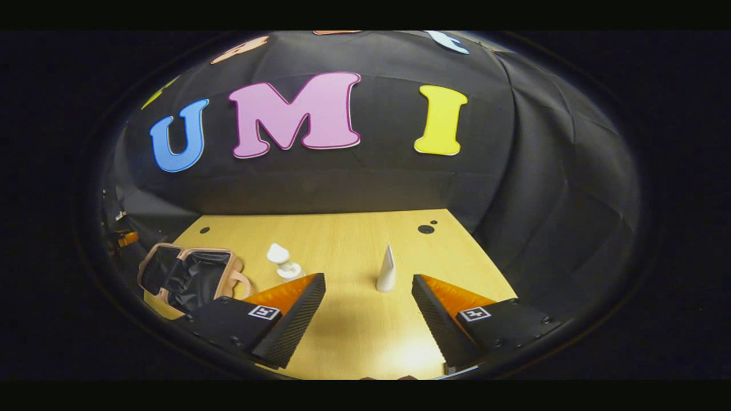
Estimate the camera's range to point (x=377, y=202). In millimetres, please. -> 615 mm
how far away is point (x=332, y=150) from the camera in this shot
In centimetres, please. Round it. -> 45 cm
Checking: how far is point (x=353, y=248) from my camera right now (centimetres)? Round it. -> 49 cm
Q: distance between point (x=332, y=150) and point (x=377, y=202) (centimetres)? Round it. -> 26 cm
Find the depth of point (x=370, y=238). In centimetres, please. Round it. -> 53 cm
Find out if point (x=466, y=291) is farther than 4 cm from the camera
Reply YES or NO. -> YES
